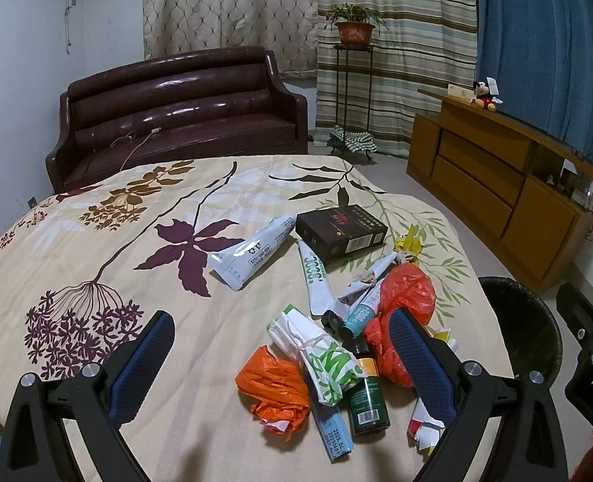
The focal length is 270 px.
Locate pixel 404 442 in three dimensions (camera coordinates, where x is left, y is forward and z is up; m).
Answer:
(-0.074, 0.127, -0.132)

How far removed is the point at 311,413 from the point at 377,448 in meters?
0.053

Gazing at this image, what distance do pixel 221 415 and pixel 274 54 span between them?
8.419 feet

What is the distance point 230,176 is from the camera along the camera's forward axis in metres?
0.463

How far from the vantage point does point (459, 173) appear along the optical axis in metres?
1.349

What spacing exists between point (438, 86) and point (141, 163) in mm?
2283

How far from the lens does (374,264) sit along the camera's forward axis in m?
0.254

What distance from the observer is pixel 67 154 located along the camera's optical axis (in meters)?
1.279

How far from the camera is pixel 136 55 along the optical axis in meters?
1.706

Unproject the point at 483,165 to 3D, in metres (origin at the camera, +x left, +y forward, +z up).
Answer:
(-1.030, 1.142, 0.404)

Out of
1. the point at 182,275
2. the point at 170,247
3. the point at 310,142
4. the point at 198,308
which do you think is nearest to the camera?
the point at 198,308

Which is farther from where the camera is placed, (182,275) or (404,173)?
(404,173)

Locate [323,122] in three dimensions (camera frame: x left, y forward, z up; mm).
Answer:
(-265, 2292, 1104)

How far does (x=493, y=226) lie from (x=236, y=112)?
2.011m

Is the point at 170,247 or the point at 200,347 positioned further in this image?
the point at 170,247

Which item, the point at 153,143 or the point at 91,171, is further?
the point at 153,143

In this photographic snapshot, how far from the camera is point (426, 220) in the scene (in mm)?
332

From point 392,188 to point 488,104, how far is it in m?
0.900

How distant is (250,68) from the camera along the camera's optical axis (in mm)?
1946

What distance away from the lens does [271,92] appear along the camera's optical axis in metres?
2.011

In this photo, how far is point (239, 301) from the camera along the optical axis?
22.8cm

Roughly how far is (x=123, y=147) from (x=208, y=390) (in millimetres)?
1942

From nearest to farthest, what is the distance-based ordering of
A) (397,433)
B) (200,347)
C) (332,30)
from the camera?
(397,433)
(200,347)
(332,30)
